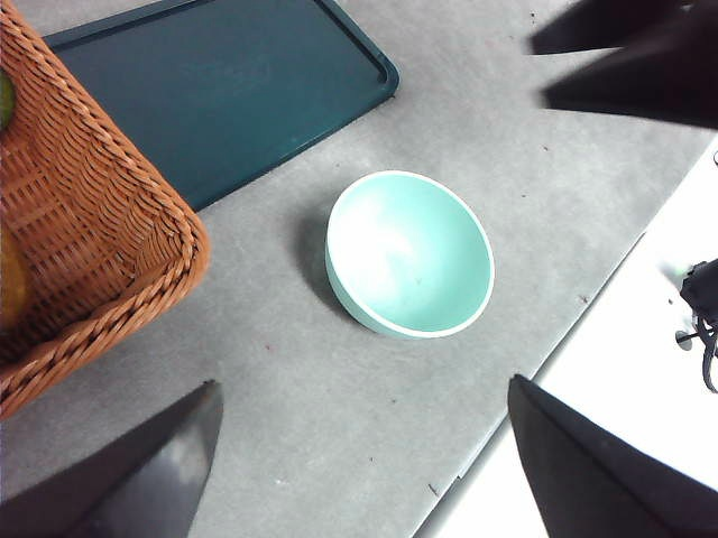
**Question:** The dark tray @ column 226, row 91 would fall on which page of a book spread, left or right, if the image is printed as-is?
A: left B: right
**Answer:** A

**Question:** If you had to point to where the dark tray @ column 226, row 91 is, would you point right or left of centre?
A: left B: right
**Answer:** A

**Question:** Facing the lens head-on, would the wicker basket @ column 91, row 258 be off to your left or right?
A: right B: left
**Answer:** A

